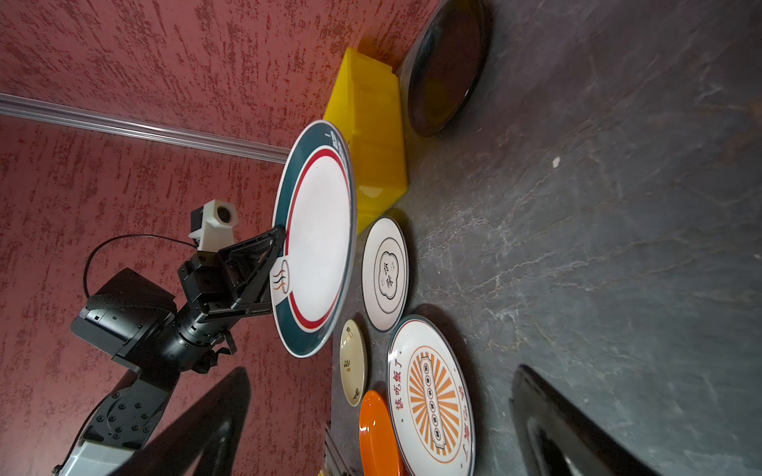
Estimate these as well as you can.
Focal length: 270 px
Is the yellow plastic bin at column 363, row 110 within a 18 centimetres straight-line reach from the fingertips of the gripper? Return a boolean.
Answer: False
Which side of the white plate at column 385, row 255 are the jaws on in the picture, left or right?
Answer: left
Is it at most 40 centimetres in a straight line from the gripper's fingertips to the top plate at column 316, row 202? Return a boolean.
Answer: True
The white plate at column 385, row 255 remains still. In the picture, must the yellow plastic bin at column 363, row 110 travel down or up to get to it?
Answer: down
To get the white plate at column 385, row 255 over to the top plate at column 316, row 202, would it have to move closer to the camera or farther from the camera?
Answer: closer
